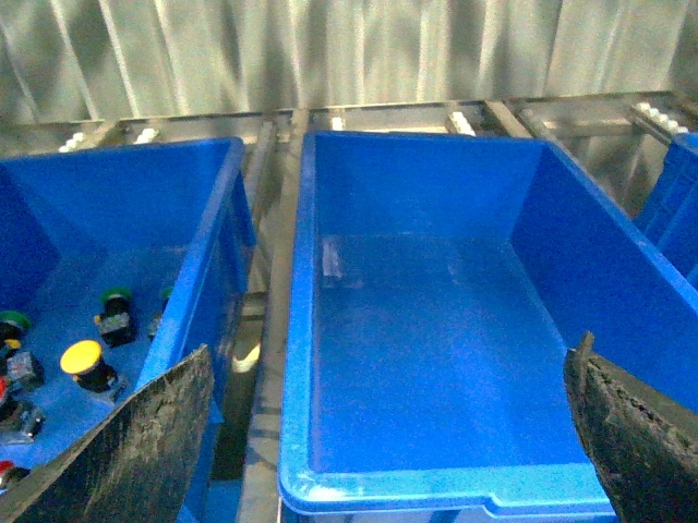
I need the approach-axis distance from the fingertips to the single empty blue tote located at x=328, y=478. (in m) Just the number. 0.066
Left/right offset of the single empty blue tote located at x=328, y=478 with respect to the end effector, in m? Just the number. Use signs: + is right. -0.019
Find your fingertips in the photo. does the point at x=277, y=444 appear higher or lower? lower
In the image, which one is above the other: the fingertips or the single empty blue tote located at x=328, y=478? the fingertips
